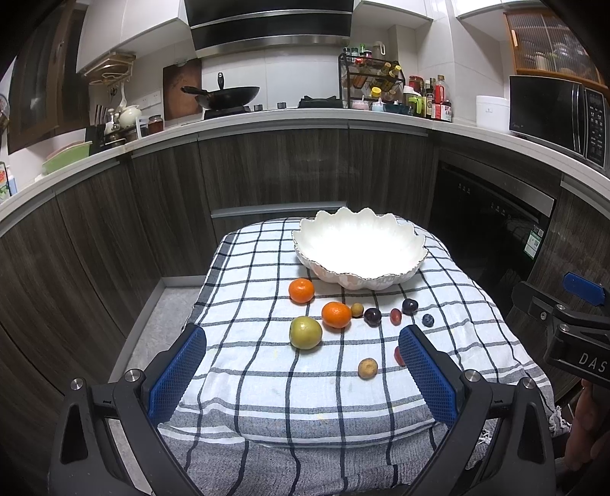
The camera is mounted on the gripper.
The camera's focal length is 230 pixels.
Question: To end up at the blueberry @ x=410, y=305, should the yellow-green fruit @ x=305, y=331 be nudged left or right?
Answer: right

Question: Is the blueberry farther from or closer to the camera than the bowl @ x=358, y=250? State which.
Answer: closer

Question: The checked cloth @ x=267, y=417 is fixed in place. Closer to the camera or farther from it: which way does the bowl @ x=358, y=250 have to go to reach it?
Answer: closer

Question: In the photo, does the checked cloth @ x=267, y=417 lie right or left of the blueberry?
Answer: left

